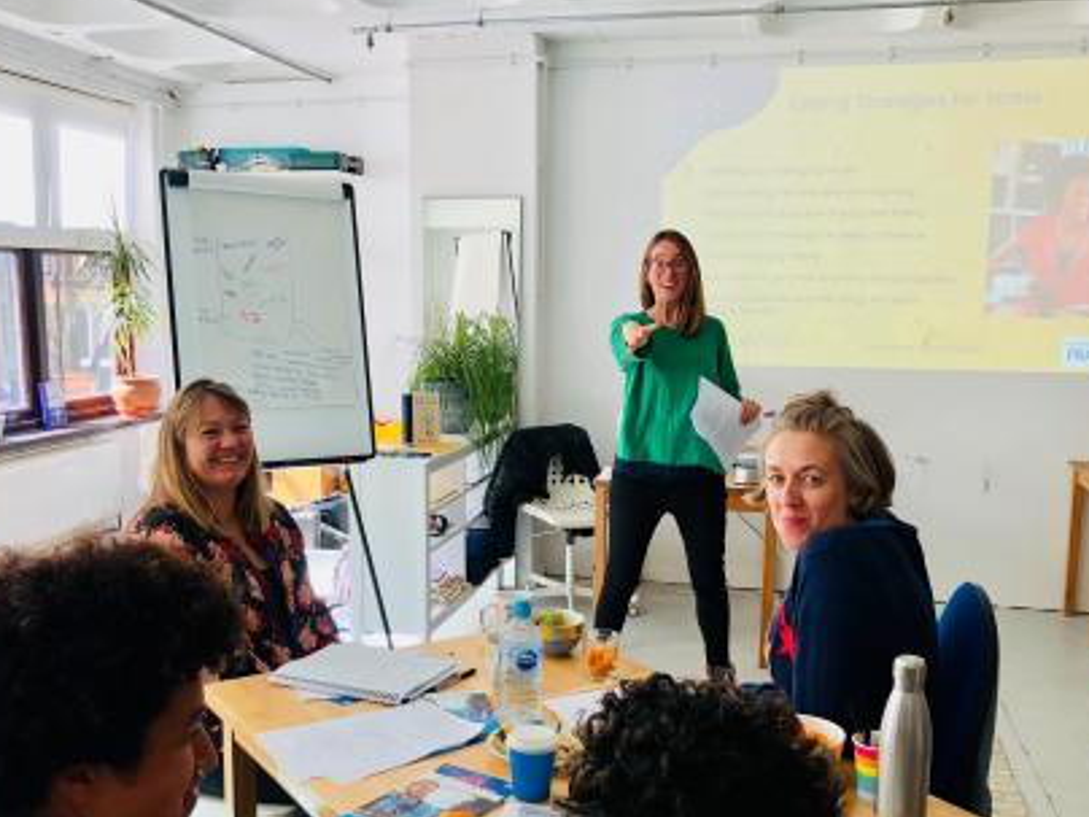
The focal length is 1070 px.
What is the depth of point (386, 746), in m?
1.607
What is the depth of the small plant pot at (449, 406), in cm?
445.7
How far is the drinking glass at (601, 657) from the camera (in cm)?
189.2
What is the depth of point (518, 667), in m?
1.755
